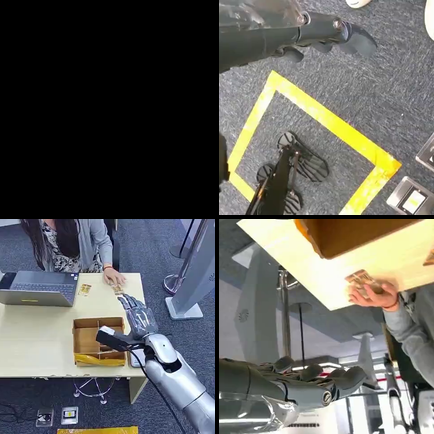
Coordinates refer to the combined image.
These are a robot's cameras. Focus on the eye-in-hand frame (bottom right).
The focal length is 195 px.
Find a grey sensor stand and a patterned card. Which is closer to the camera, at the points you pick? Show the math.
Grey sensor stand: pixel (255, 320), depth ≈ 116.5 cm
Patterned card: pixel (359, 278), depth ≈ 49.9 cm
Compare the depths: 49.9 < 116.5
Closer to the camera: patterned card
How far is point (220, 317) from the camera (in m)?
2.385
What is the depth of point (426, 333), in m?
0.685
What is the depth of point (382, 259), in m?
0.436
